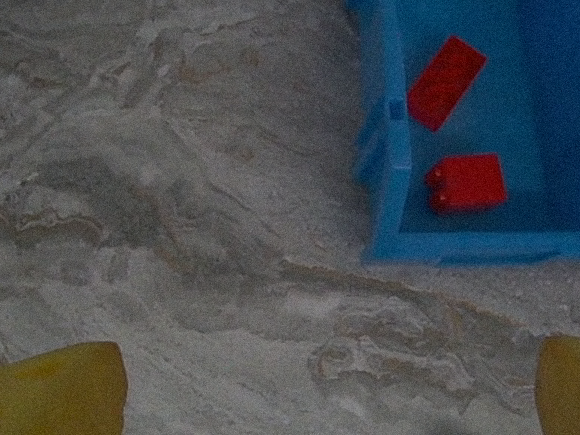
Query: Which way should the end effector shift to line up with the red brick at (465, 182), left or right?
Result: Right.
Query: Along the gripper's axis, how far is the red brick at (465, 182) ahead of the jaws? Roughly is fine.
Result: ~26 centimeters.
